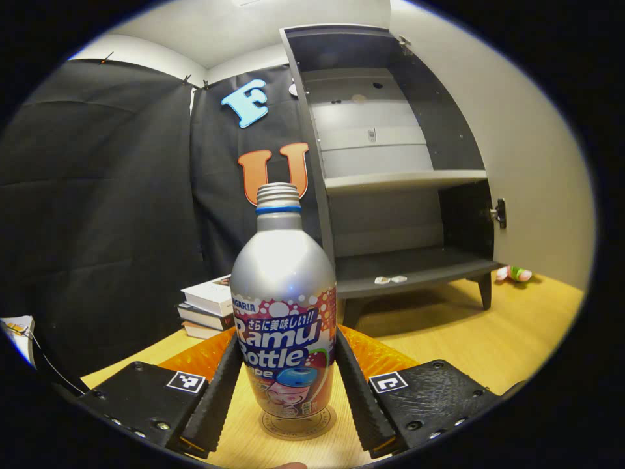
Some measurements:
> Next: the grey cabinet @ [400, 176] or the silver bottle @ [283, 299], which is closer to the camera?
Comparing the grey cabinet @ [400, 176] with the silver bottle @ [283, 299], the nearer to the camera is the silver bottle.
